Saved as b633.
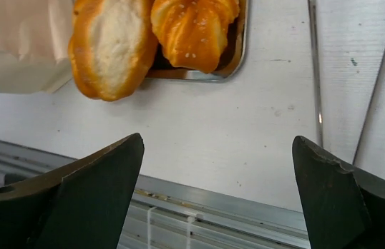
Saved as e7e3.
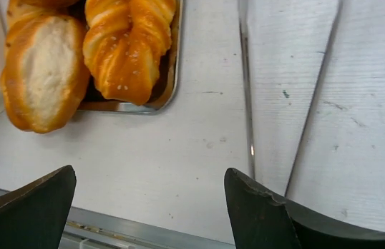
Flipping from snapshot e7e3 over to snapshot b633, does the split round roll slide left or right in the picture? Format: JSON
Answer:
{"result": "right"}
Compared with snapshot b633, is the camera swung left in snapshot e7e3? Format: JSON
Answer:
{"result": "no"}
